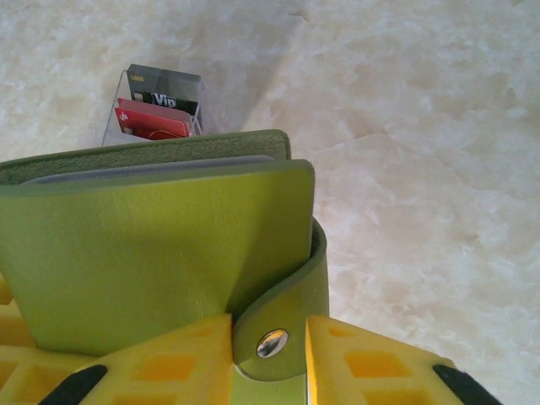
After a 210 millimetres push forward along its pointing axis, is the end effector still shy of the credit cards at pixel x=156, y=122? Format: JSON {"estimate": true}
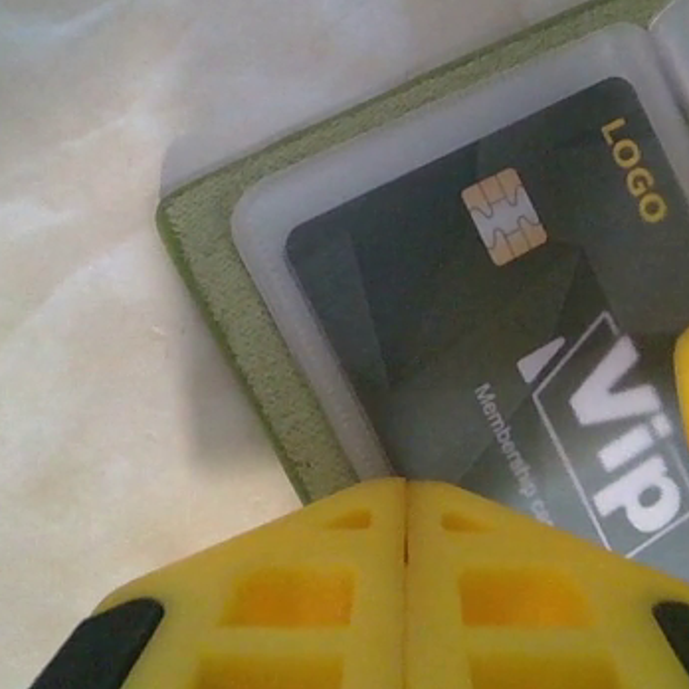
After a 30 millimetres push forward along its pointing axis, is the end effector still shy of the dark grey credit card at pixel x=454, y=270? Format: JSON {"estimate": false}
